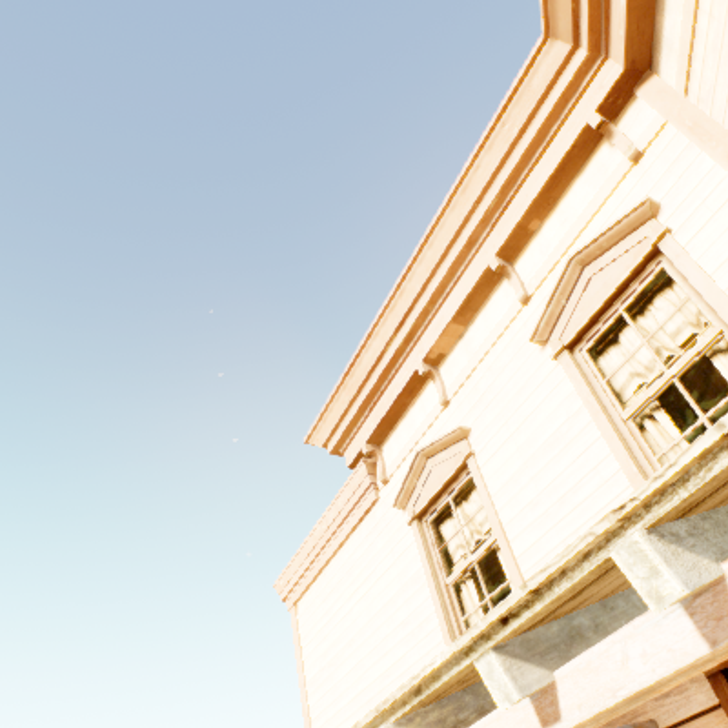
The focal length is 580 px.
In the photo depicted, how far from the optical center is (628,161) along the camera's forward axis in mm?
4684

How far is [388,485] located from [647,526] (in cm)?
564

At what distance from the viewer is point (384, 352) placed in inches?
271

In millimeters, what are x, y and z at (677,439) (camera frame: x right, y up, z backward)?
(2160, -524, -3809)

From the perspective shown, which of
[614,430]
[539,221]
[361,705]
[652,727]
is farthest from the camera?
[361,705]

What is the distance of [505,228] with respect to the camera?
5610 mm

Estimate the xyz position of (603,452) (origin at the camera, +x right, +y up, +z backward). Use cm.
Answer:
(181, -67, -420)

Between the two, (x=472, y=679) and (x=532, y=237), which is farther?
(x=532, y=237)

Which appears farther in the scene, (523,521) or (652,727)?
(523,521)

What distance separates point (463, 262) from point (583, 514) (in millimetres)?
2883

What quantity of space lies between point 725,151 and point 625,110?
1188 mm

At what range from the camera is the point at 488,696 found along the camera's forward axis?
241cm

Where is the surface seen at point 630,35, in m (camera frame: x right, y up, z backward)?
(1.99, 2.39, -4.56)

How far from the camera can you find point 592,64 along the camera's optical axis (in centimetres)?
499

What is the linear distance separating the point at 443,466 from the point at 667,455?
2447 mm

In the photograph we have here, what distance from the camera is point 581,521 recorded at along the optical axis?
13.8 feet

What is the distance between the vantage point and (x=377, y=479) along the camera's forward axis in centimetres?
715

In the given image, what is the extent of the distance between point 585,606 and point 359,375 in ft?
17.1

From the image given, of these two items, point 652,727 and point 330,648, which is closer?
point 652,727

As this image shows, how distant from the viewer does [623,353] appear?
4599 mm

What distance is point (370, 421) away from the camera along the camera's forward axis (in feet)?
23.6

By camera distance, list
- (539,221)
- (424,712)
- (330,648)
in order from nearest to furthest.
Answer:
1. (424,712)
2. (539,221)
3. (330,648)

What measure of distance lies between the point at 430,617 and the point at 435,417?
6.89ft
